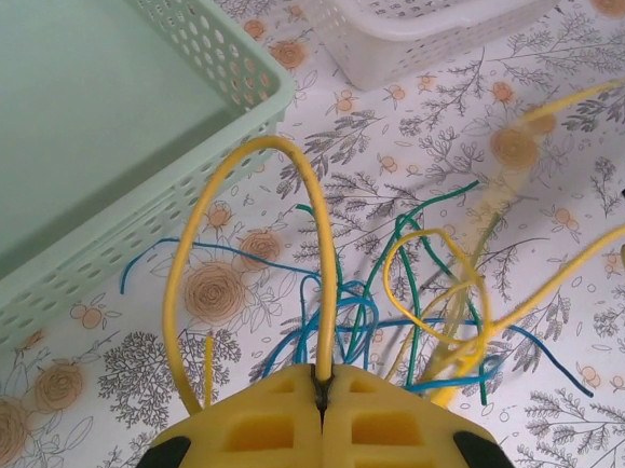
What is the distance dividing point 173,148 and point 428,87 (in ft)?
0.702

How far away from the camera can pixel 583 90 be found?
368 millimetres

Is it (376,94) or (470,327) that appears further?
(376,94)

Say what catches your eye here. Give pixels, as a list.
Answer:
- yellow wire (270, 142)

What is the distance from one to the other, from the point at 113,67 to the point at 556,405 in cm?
40.4

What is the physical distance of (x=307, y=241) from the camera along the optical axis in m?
0.297

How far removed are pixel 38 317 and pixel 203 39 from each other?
0.674 ft

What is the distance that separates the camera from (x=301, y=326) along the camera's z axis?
0.276 metres

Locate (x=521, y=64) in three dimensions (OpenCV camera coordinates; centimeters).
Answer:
(18.7, -15.2, 37.2)

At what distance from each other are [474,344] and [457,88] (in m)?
0.212

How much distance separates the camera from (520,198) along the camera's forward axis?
1.061ft

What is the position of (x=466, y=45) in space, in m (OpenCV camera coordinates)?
(0.126, -0.154, 0.341)

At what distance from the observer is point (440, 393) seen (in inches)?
10.38

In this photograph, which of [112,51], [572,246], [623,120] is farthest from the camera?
[623,120]

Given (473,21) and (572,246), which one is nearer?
(473,21)

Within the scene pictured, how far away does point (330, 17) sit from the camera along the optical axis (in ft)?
0.967

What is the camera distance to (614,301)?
300 millimetres

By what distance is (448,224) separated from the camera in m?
0.310
